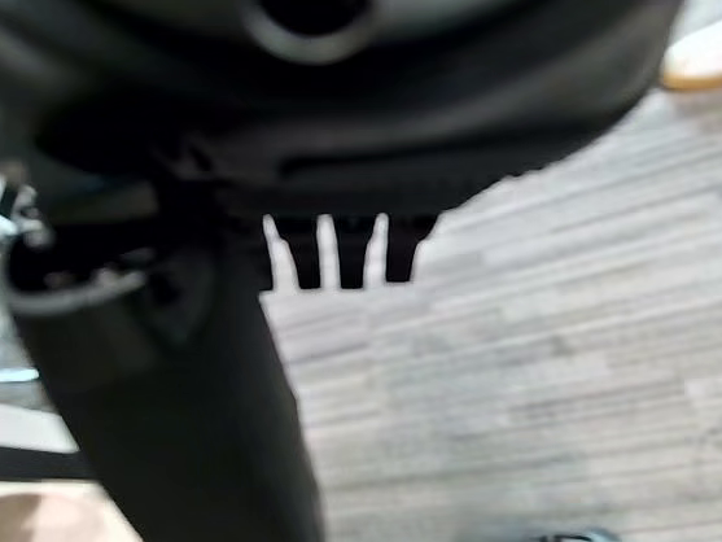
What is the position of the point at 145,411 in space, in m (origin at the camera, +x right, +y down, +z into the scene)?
(-0.035, 0.023, 0.062)

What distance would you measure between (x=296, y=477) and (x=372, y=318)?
1.808 ft

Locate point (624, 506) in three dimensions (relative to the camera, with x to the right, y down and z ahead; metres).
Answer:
(0.300, 0.269, 0.437)

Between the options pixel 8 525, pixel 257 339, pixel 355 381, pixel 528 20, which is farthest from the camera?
pixel 355 381

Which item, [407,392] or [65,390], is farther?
[407,392]

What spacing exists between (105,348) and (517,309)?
0.57 m

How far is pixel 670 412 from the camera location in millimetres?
459

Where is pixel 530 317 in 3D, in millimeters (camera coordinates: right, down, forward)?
(240, 66, 555)

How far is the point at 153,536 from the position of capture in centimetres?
7.5

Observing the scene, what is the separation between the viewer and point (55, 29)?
0.04 m

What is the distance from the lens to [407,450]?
1.748 ft

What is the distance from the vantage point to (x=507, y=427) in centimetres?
50.5

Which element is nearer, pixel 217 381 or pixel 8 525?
pixel 217 381

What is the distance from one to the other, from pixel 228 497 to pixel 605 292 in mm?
586

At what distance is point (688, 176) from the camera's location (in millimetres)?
561

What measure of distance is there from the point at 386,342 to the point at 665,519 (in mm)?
386

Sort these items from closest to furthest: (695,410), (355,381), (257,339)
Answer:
1. (257,339)
2. (695,410)
3. (355,381)

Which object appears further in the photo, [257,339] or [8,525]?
[8,525]

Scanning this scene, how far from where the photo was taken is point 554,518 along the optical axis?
451 millimetres

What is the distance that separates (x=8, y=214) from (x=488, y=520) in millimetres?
1336

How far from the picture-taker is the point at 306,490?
3.46 inches

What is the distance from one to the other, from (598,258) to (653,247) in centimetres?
6.8

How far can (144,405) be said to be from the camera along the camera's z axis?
2.40 inches
